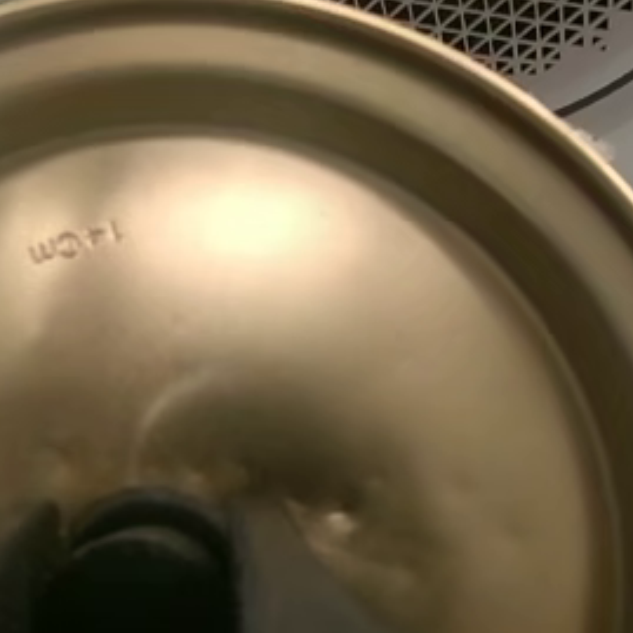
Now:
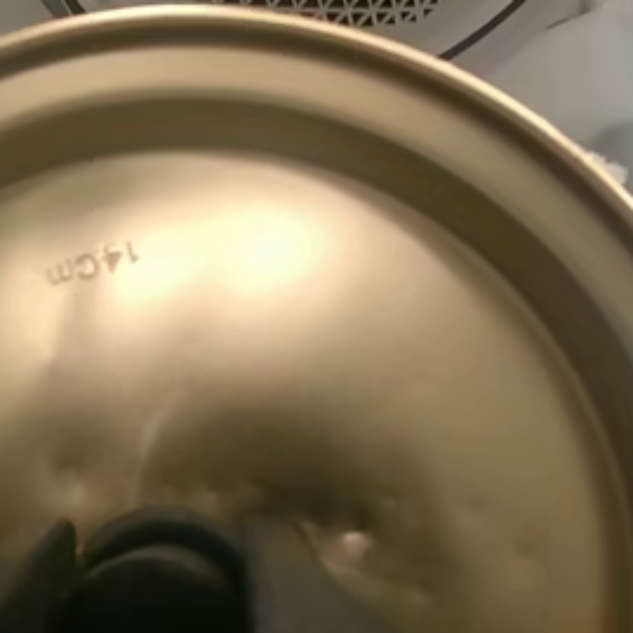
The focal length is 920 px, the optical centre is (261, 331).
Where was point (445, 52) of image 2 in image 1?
[560, 110]
